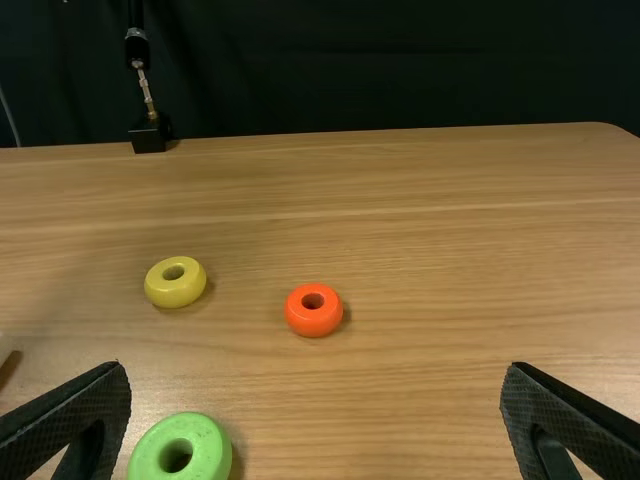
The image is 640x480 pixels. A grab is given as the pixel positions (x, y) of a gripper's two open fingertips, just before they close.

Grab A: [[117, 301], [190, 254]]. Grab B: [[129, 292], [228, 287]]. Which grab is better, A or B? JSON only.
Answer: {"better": "B", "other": "slips"}

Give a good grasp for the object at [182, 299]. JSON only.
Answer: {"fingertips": [[134, 302], [218, 274]]}

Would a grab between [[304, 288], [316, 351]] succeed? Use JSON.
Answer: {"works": true}

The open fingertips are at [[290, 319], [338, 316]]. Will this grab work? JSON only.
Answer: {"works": false, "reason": "too_narrow"}

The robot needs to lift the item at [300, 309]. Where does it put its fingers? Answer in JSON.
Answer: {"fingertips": [[271, 319], [357, 315]]}

